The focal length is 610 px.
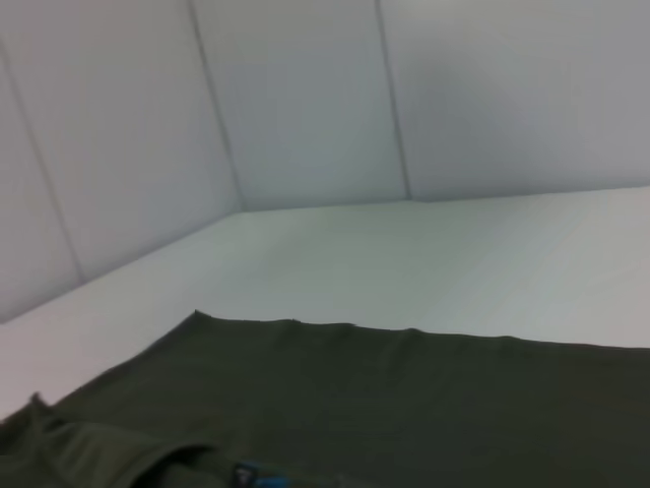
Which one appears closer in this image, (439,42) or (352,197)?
(439,42)

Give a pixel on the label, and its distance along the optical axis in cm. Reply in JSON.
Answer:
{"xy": [255, 474], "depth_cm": 39.6}

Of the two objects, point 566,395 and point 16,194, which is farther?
point 16,194

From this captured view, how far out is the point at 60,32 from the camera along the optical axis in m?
0.942

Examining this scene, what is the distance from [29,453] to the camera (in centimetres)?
48.4

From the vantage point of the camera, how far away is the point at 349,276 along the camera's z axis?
0.746m

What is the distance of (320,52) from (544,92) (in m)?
0.372

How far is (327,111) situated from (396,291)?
494mm

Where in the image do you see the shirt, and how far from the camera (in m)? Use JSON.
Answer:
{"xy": [406, 408], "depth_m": 0.440}

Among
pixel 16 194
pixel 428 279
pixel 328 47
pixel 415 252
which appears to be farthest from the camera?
pixel 328 47

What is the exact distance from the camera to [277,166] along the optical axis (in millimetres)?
1171

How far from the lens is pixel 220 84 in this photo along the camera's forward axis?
3.842 ft

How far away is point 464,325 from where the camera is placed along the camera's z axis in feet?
1.807

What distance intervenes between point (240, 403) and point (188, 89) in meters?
0.794

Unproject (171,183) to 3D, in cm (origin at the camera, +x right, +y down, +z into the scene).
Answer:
(-29.0, -11.4, 112.0)

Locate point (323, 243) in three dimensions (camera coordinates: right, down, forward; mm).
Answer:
(-11, -4, 911)

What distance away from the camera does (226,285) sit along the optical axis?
81.0 cm

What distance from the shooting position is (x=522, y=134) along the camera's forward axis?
35.54 inches

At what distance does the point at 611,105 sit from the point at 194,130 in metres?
0.713
